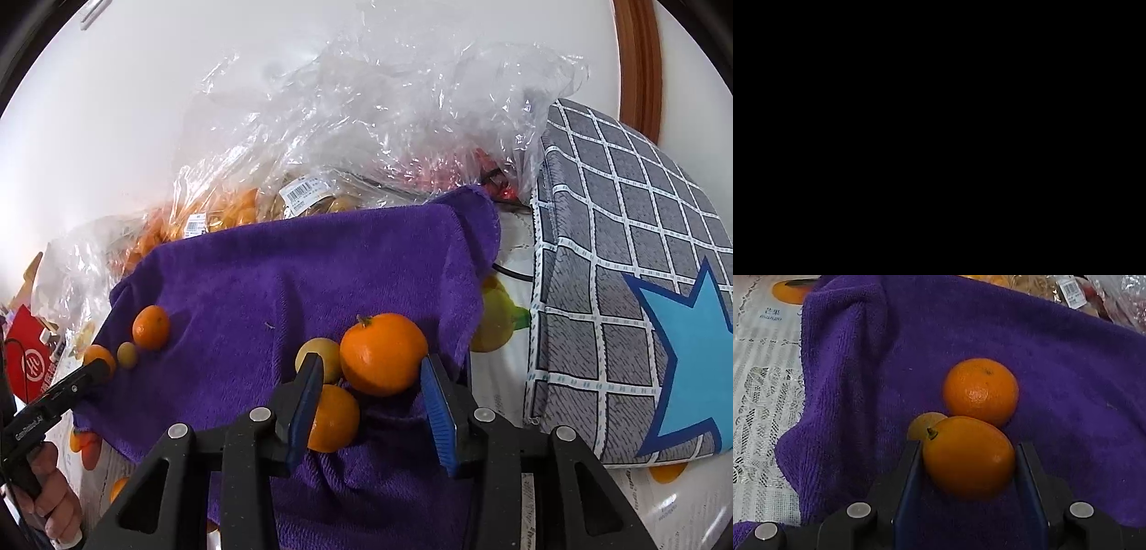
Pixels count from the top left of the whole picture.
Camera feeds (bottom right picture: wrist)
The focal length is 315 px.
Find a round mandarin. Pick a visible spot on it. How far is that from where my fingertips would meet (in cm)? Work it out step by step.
Where the fingertips would meet: at (969, 451), depth ~ 13.1 cm
Round mandarin: at (981, 392), depth ~ 16.3 cm
Forward = object depth - fingertip depth = 16.3 - 13.1 = 3.2 cm
Right of the fingertips ~ 0.6 cm
Down from the fingertips ~ -2.3 cm
Total distance = sqrt(forward**2 + right**2 + down**2) = sqrt(3.2**2 + 0.6**2 + (-2.3)**2) = 4.0 cm
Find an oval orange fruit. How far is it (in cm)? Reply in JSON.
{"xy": [969, 456], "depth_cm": 10.6}
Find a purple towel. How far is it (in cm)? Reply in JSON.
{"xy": [1076, 364], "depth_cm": 26.2}
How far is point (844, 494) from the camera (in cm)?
10.3
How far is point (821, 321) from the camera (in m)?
0.154
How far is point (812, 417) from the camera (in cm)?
11.3
